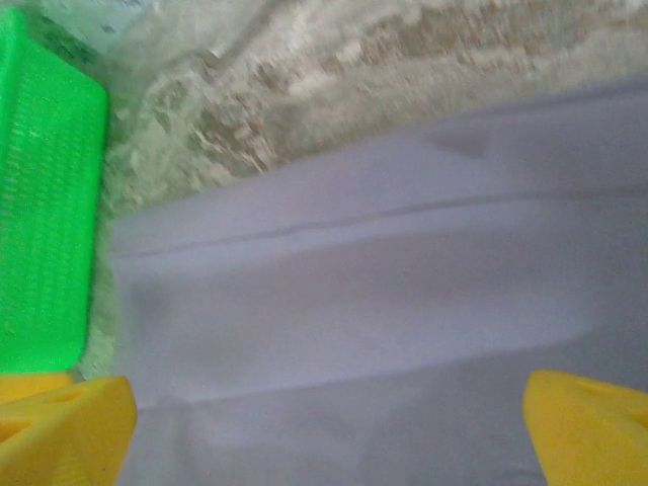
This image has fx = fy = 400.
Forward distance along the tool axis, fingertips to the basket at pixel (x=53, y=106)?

0.316 m

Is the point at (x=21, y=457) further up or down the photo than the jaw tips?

down

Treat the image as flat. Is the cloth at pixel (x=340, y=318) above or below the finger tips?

above

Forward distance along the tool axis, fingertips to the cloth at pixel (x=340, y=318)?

0.099 m

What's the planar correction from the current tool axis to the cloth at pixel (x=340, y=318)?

right 0.007 m, down 0.050 m

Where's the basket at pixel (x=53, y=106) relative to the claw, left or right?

left

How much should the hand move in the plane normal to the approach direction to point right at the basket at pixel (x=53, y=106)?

left 0.254 m, up 0.032 m

